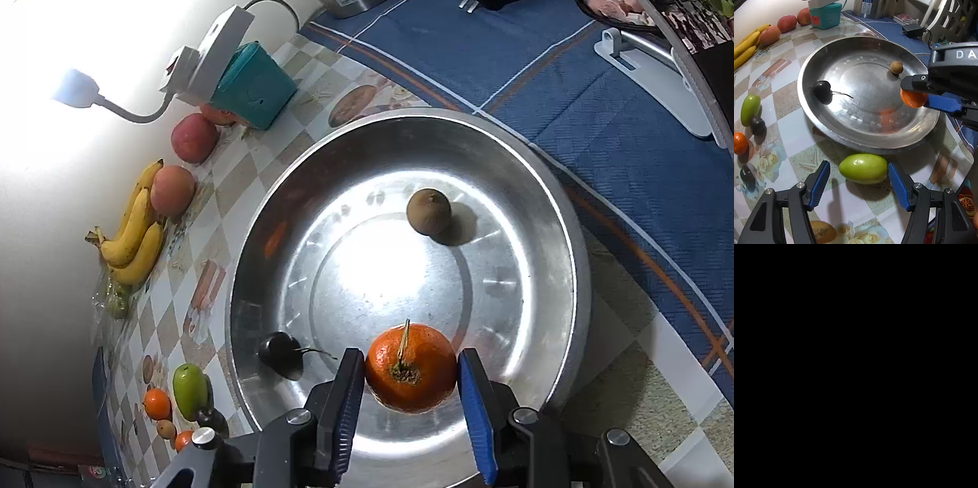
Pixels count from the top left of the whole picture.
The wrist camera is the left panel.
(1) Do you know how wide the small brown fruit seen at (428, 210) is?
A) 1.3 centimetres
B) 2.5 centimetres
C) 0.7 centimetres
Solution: B)
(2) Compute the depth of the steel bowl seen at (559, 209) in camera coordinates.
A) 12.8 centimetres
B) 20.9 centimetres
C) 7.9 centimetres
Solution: A)
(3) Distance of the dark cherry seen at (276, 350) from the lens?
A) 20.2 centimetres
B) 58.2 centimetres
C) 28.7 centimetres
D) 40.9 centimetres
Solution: A)
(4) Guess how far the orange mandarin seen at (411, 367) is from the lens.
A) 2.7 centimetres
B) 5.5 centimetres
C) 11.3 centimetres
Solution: C)
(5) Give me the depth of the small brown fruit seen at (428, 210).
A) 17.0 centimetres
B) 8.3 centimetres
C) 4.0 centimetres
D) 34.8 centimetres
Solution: A)
